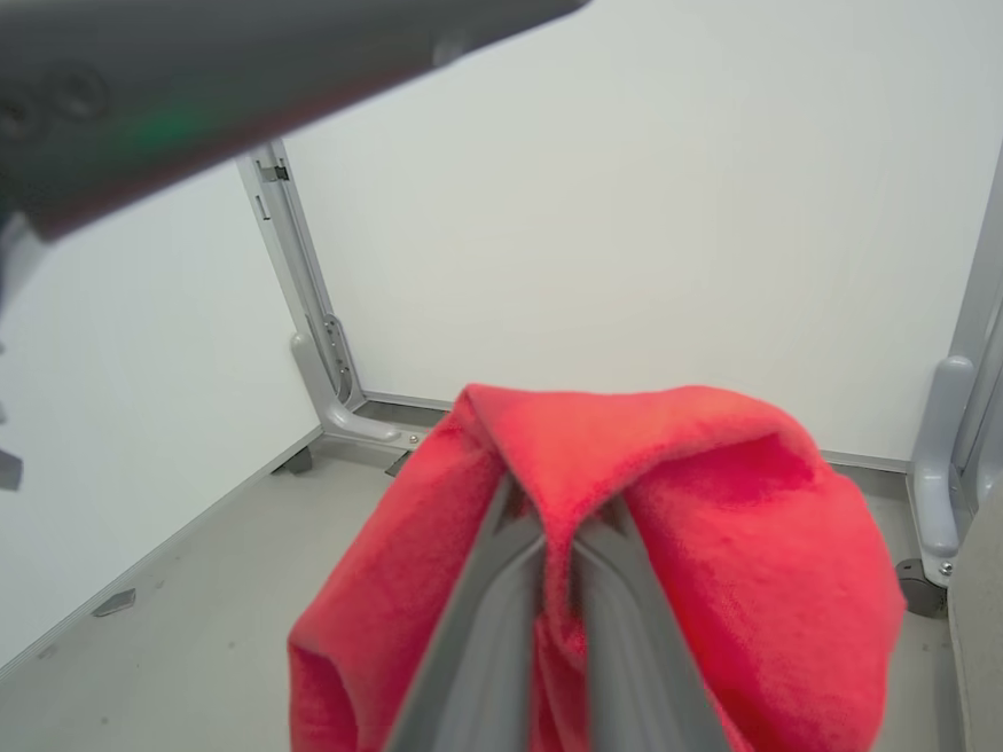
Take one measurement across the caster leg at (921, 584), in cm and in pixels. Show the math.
True size ≈ 6.6 cm
Opposite edges: (913, 559), (932, 617)
Size in pixels = √((932 − 913)² + (617 − 559)²) = 61 px
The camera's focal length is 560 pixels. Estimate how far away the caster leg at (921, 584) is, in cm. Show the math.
Distance = focal length × true size ÷ size in pixels = 560 × 6.6 ÷ 61 = 60.6 cm
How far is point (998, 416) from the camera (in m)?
0.652
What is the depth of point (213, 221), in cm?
77.2
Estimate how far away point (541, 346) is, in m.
0.889
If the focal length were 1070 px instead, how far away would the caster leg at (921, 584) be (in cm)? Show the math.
Distance = focal length × true size ÷ size in pixels = 1070 × 6.6 ÷ 61 = 115.8 cm
